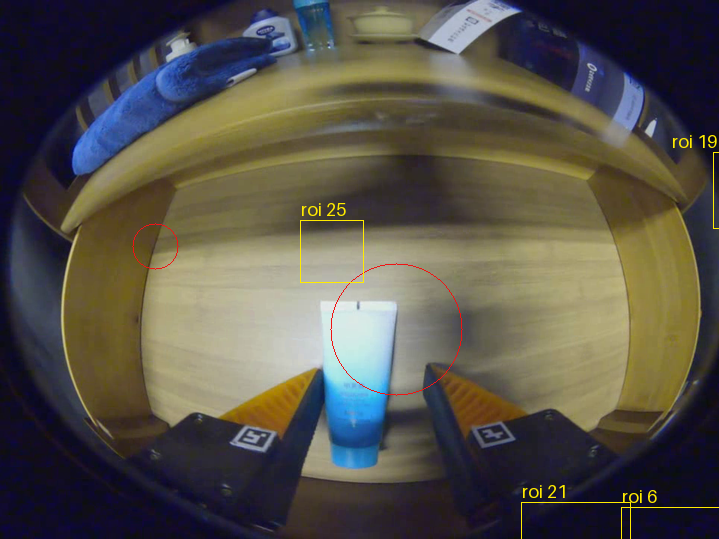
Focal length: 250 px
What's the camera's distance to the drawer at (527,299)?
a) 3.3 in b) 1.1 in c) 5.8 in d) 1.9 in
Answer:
c
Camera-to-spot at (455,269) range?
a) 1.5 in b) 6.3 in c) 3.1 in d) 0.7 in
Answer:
b
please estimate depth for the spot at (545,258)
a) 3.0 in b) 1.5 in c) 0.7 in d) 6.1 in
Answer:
d
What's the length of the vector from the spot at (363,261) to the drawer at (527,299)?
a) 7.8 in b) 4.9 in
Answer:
b
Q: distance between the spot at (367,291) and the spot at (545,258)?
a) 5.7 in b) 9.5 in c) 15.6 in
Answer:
a
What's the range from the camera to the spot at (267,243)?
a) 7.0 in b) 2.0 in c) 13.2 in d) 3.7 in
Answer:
a
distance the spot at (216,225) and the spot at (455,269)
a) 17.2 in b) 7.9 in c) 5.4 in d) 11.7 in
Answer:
b
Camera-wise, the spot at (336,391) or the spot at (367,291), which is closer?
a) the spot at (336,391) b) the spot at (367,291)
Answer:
a
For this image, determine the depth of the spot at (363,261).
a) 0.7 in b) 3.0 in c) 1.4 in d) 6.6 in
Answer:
d
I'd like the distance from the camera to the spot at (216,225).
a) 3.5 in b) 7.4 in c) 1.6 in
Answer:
b
